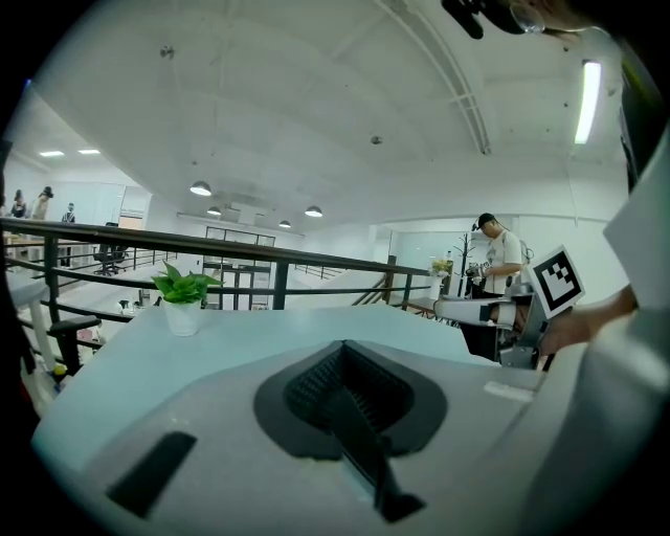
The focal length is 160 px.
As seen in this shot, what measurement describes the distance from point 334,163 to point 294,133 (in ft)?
4.436

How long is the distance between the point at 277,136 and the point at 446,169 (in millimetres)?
3718

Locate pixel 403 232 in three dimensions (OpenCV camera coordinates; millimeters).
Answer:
(2210, -1163, 5323)

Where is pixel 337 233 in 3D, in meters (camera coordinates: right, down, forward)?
(-0.116, -1.119, 5.482)

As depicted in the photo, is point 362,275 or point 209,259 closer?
point 362,275

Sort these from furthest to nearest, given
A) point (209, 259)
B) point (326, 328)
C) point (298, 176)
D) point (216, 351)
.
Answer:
point (209, 259) > point (298, 176) > point (326, 328) > point (216, 351)

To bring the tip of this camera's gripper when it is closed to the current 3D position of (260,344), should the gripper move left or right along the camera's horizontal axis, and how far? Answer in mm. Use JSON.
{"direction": "left", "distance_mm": 224}

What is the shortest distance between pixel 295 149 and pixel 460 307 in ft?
14.328

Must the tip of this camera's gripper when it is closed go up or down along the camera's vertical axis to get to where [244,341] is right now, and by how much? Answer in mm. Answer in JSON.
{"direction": "down", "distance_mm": 153}

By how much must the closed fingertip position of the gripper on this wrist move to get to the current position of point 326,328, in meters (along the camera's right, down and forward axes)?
(-0.063, 0.178, 0.451)

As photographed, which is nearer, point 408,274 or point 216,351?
point 216,351

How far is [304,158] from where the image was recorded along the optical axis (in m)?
3.603

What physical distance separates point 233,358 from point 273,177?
17.648 feet

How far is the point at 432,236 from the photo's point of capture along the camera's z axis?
15.180 feet

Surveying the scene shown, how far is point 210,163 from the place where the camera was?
327.5 centimetres

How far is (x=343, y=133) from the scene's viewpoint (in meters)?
2.726

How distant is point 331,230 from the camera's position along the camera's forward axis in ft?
18.755

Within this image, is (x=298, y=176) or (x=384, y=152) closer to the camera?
(x=384, y=152)

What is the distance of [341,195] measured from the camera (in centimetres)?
515.9

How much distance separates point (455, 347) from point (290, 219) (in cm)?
644.4

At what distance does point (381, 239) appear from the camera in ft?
16.971

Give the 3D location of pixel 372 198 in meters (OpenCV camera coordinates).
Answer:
(0.884, -1.914, 4.246)

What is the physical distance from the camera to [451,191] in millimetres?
2676

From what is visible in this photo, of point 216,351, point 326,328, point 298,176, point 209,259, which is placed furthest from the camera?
point 209,259

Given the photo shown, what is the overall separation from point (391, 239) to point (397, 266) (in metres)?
3.978

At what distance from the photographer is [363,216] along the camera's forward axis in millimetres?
4491

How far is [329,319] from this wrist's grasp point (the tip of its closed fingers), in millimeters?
564
